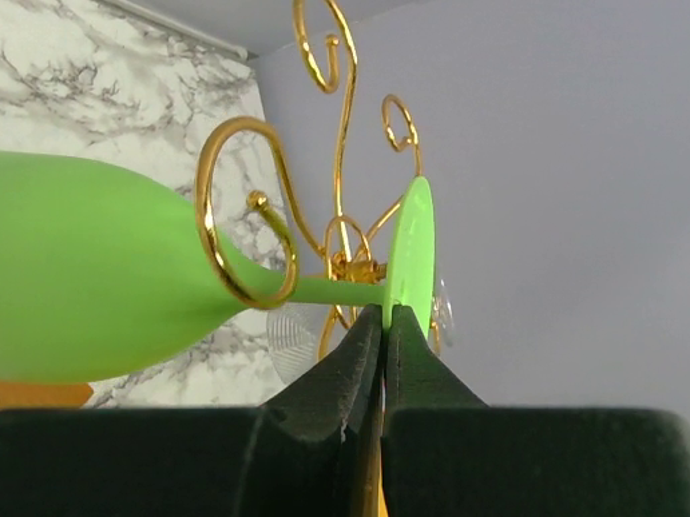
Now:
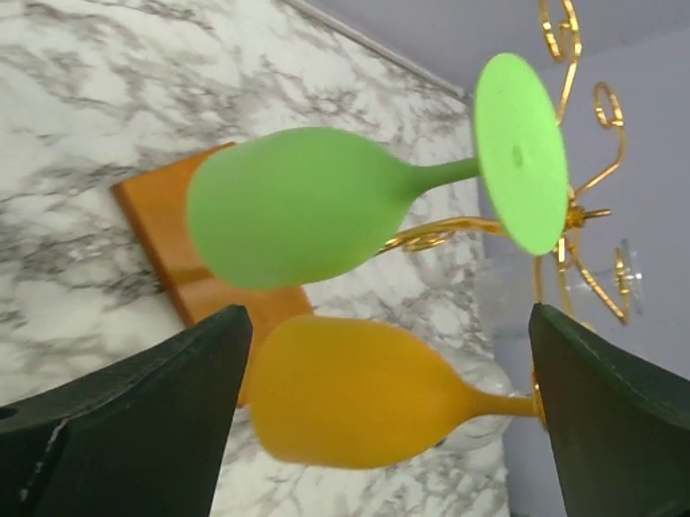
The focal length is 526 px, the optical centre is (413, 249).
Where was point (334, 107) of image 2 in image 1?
[67, 90]
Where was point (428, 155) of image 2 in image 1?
[208, 132]
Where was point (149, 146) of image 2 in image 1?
out of view
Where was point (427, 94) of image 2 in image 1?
[199, 59]
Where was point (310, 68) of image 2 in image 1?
[18, 39]
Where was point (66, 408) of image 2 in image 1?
on the gripper
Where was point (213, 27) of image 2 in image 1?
out of view
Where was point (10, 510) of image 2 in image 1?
on the gripper
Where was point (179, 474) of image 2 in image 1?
on the gripper
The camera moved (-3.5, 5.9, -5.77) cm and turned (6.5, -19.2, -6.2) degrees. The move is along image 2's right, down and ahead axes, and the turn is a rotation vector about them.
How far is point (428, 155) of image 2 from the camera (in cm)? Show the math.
Same point in image 1: (208, 132)
Lens distortion: small
Without the rotation = (208, 132) rotated by (-6.5, 19.2, 6.2) degrees = (405, 189)
Shift in y = 189 - 155 = 34 px
Pixels from centre = 189 - 249 = -60 px
Depth = (focal length × move down - pixels from centre × move ahead) / shift = (526 × 5.9 - (-60) × (-5.77)) / 34 = (3103.4 - 346.2) / 34 = 2757.2 / 34 = 81.1 cm
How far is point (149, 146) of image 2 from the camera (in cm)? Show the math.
Same point in image 1: out of view, so can't triangulate
Depth ≈ 44.0 cm
